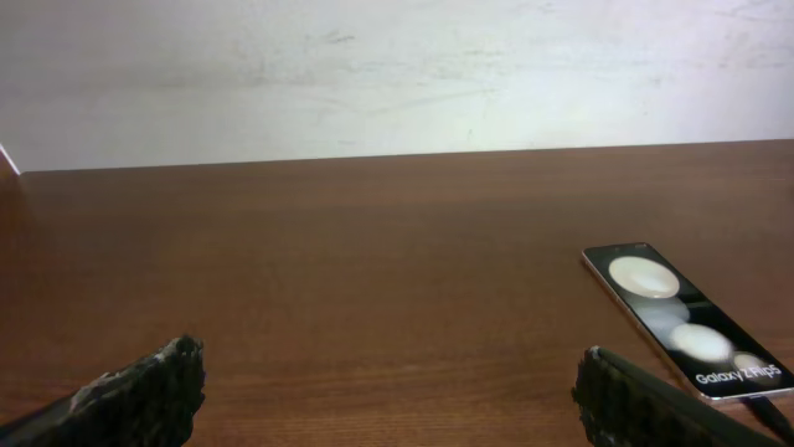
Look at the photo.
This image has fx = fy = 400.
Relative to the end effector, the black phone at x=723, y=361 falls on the right.
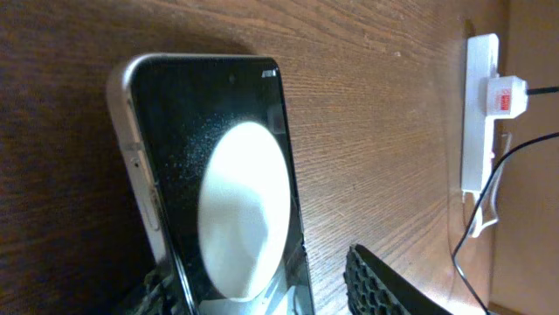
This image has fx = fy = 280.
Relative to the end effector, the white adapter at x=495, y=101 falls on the right.
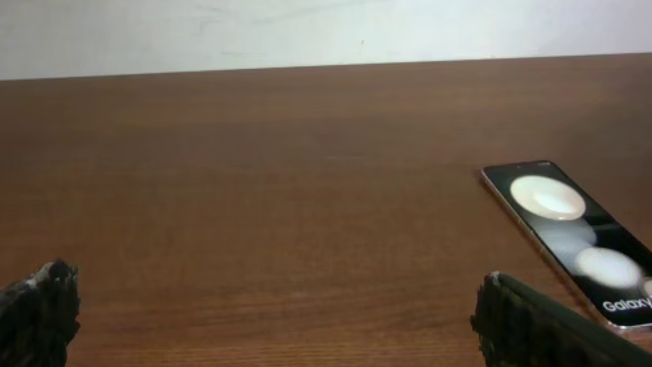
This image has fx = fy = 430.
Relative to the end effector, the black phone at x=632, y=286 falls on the right.
